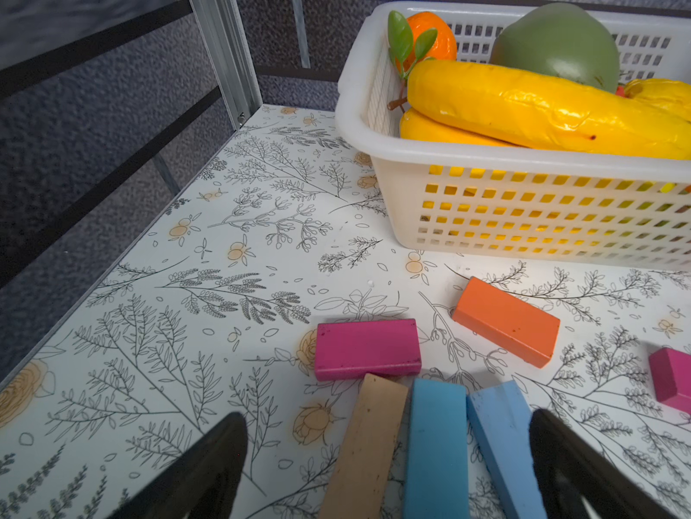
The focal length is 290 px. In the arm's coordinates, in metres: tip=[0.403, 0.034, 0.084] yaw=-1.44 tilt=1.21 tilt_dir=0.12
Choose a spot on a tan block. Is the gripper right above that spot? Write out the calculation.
Tan block: at (369, 445)
Going straight down, the gripper lands at: (381, 458)
Gap right in the image: about -0.006 m
Gap up in the image: about 0.005 m
Image right, in the arm's axes = (cos(yaw), sin(yaw)) = (cos(-1.44), sin(-1.44)) = (0.130, -0.991)
Image up, in the arm's axes = (-sin(yaw), cos(yaw)) = (0.991, 0.130)
Move = gap right * image right + gap up * image up = -0.006 * (0.130, -0.991) + 0.005 * (0.991, 0.130) = (0.004, 0.007) m
Target = tip + move = (0.403, 0.034) + (0.004, 0.007) = (0.407, 0.041) m
Distance to move = sqrt(0.004^2 + 0.007^2) = 0.008 m
Lined up (within 0.02 m)? 0.008 < 0.02, so yes
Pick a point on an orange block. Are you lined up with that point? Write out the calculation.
Orange block: at (507, 321)
Going straight down, the gripper lands at: (381, 458)
Gap right in the image: about 0.076 m
Gap up in the image: about 0.067 m
Image right, in the arm's axes = (cos(yaw), sin(yaw)) = (cos(-1.44), sin(-1.44)) = (0.130, -0.991)
Image up, in the arm's axes = (-sin(yaw), cos(yaw)) = (0.991, 0.130)
Move = gap right * image right + gap up * image up = 0.076 * (0.130, -0.991) + 0.067 * (0.991, 0.130) = (0.076, -0.067) m
Target = tip + move = (0.403, 0.034) + (0.076, -0.067) = (0.479, -0.033) m
Distance to move = sqrt(0.076^2 + (-0.067)^2) = 0.101 m
Lined up (within 0.02 m)? 0.101 >= 0.02, so no
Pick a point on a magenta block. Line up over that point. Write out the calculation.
Magenta block: at (365, 348)
Going straight down, the gripper lands at: (381, 458)
Gap right in the image: about -0.010 m
Gap up in the image: about 0.050 m
Image right, in the arm's axes = (cos(yaw), sin(yaw)) = (cos(-1.44), sin(-1.44)) = (0.130, -0.991)
Image up, in the arm's axes = (-sin(yaw), cos(yaw)) = (0.991, 0.130)
Move = gap right * image right + gap up * image up = -0.010 * (0.130, -0.991) + 0.050 * (0.991, 0.130) = (0.048, 0.016) m
Target = tip + move = (0.403, 0.034) + (0.048, 0.016) = (0.451, 0.050) m
Distance to move = sqrt(0.048^2 + 0.016^2) = 0.051 m
Lined up before moving (within 0.02 m)? 0.051 >= 0.02, so no
